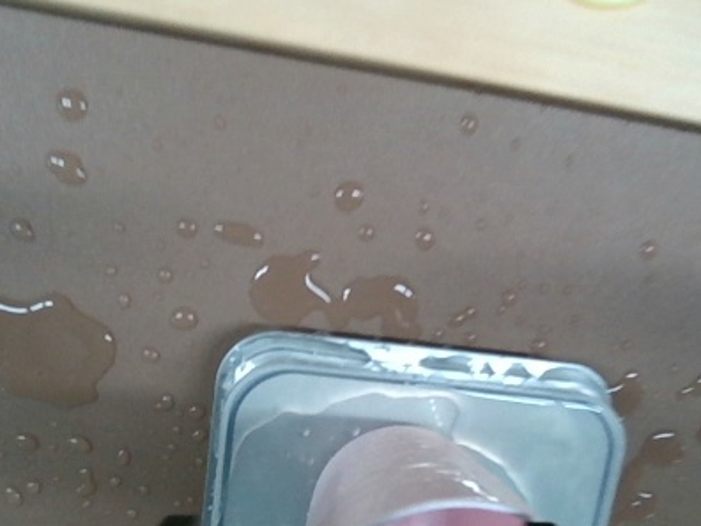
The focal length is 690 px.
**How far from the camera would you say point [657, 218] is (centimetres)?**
That's 26.5 cm.

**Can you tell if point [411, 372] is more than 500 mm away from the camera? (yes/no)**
No

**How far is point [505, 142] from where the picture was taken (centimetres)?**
Approximately 25.7 cm.

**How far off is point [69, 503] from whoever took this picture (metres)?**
About 0.261 m.

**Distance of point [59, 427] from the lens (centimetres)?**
The depth is 25.8 cm.

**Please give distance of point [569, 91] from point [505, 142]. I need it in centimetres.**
My estimate is 2.9 cm.

